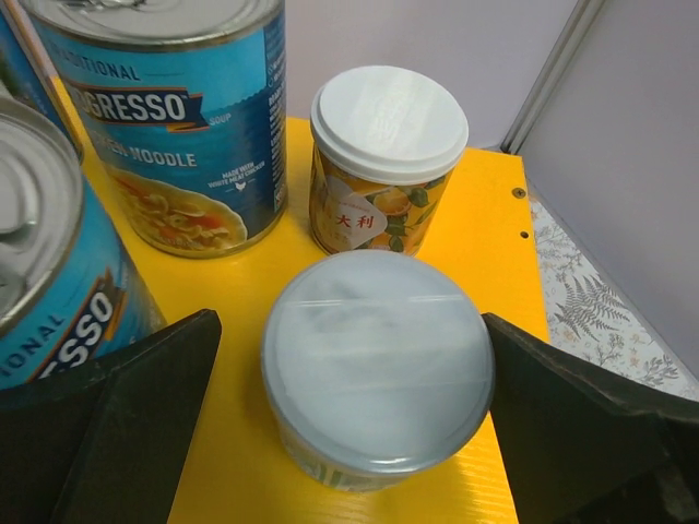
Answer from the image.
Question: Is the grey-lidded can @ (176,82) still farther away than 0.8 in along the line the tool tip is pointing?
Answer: yes

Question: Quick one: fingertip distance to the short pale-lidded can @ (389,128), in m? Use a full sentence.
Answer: The straight-line distance between the gripper tips and the short pale-lidded can @ (389,128) is 0.079 m.

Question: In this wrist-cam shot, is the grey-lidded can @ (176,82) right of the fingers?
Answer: no

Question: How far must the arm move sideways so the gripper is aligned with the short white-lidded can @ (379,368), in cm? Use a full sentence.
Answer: For the fingers to line up with the short white-lidded can @ (379,368), the hand should shift 1.1 cm to the right.

